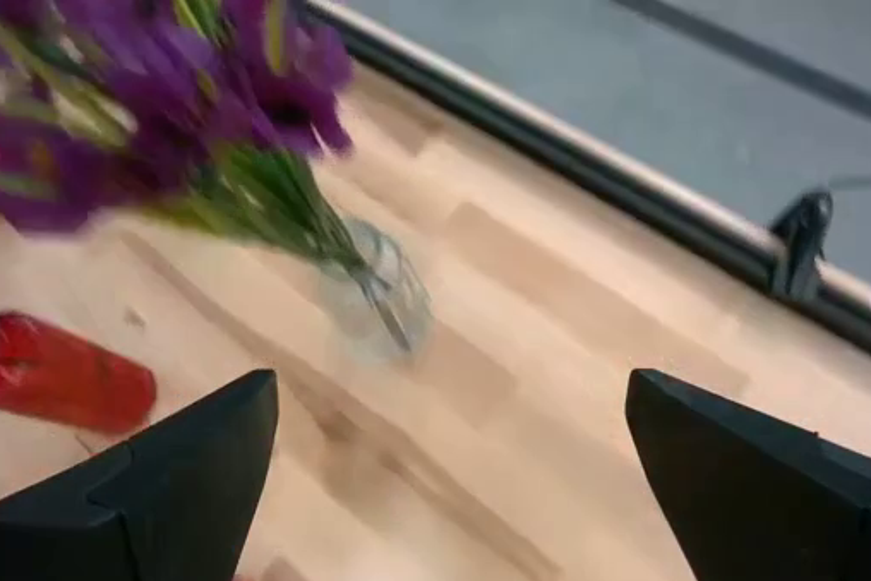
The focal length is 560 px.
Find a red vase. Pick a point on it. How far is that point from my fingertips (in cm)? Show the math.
Where the fingertips would meet: pixel (469, 396), depth ≈ 10.9 cm
Red vase: pixel (42, 376), depth ≈ 29.5 cm
Ahead = object depth - fingertip depth = 29.5 - 10.9 = 18.6 cm
Right of the fingertips ≈ -21.1 cm
Down from the fingertips ≈ 2.2 cm
Distance = sqrt(ahead^2 + right^2 + down^2) = sqrt(18.6^2 + (-21.1)^2 + 2.2^2) = 28.2 cm
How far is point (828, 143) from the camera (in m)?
1.322
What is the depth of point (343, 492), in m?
0.348
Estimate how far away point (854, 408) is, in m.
0.326
